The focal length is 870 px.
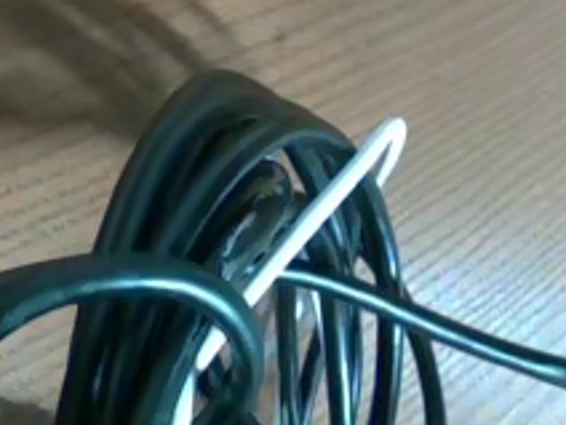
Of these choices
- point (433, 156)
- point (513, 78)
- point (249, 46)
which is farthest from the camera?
point (513, 78)

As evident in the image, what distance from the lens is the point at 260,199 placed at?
0.380ft

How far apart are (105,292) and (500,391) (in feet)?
0.75

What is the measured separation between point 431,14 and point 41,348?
15.9cm

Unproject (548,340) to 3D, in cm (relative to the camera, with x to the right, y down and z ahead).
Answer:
(9.0, 4.5, 32.2)

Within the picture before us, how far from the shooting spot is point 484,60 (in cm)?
28.7

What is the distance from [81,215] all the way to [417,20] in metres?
0.13

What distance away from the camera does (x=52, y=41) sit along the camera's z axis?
6.45 inches

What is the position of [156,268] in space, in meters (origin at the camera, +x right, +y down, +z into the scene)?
(-0.014, 0.006, 0.091)

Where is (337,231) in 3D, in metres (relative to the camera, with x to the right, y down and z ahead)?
(0.008, 0.003, 0.141)

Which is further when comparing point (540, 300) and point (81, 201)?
point (540, 300)

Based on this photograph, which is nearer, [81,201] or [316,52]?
[81,201]

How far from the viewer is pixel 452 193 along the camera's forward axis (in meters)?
0.27

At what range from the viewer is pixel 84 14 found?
0.556ft

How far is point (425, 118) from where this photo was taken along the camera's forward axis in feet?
0.86

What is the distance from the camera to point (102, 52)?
0.17m

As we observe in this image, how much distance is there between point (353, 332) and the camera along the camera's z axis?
0.15 metres

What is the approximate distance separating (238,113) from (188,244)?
22 millimetres

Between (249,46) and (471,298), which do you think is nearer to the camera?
(249,46)

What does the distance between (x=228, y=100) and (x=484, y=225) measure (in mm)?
186

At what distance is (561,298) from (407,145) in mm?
108

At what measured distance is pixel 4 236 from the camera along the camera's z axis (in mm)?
155

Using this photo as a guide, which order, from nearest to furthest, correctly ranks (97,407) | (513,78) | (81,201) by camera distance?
(97,407)
(81,201)
(513,78)
